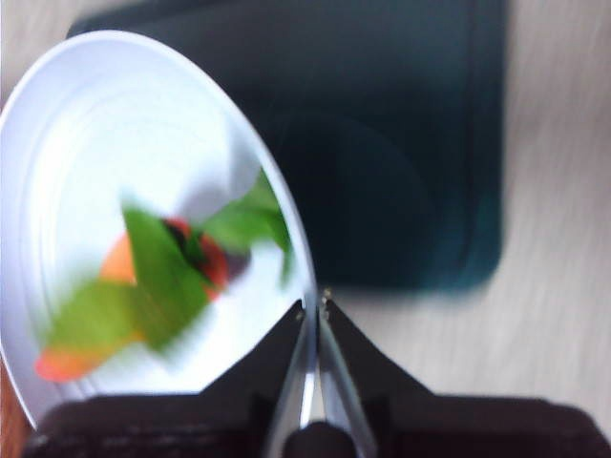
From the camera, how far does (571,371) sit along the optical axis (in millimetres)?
178

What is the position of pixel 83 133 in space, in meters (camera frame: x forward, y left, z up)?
(0.189, 0.100, 0.041)

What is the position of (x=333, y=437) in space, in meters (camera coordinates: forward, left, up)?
(0.073, -0.003, -0.035)

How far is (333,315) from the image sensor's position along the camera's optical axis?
11.7cm

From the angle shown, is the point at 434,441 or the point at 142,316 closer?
the point at 434,441

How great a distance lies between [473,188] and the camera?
184mm

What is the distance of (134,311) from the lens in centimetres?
18.5

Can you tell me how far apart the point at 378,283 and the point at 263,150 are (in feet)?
0.33

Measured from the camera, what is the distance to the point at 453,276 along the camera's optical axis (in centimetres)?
18.9

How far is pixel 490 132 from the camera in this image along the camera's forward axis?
0.18 m

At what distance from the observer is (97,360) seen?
194mm

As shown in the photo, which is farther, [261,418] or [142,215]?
[142,215]

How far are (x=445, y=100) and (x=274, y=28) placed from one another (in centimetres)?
9.6

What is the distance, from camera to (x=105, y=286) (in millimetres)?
191

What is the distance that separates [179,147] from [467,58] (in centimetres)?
12.5

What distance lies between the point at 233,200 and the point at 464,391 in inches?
5.30

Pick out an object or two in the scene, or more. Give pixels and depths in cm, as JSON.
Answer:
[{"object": "blurred carrot", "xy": [153, 277], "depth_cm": 18.0}]

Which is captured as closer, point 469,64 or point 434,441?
point 434,441
